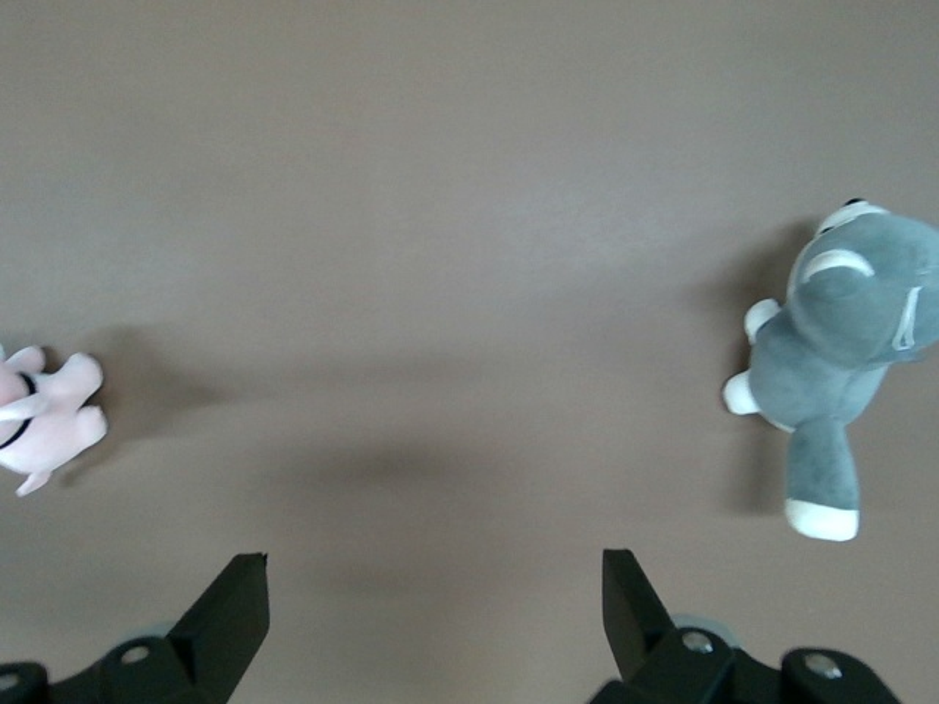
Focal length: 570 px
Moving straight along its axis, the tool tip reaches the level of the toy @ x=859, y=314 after 248 mm.
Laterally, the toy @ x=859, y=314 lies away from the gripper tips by 291 mm to the right.
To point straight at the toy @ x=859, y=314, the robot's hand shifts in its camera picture up.
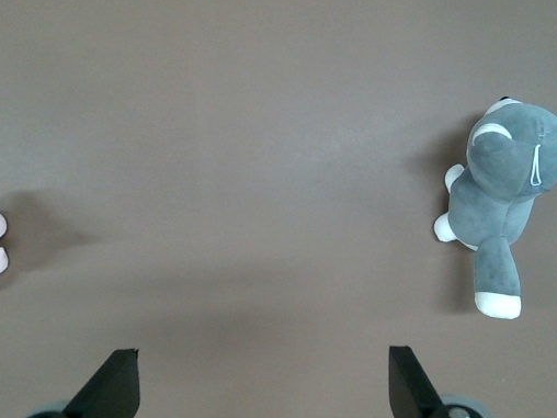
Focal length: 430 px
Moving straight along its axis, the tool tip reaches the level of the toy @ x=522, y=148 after 315 mm.
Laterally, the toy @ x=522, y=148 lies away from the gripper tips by 270 mm to the right.
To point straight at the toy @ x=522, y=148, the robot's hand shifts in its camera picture up.
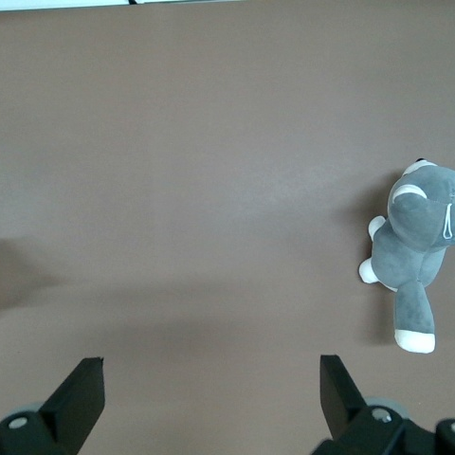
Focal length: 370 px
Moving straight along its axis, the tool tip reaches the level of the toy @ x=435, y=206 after 309 mm.
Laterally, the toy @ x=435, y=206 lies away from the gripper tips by 269 mm to the right.
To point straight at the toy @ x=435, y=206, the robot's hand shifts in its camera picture up.
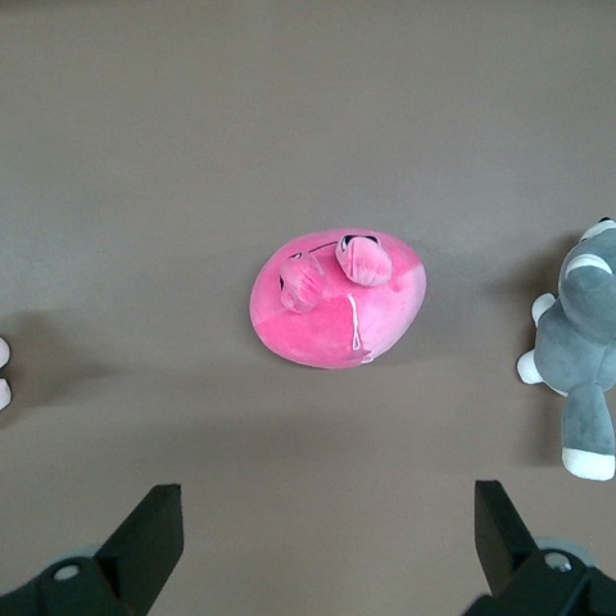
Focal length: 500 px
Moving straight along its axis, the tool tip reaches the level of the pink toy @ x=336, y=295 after 302 mm.
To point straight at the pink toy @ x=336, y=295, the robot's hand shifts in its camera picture up.
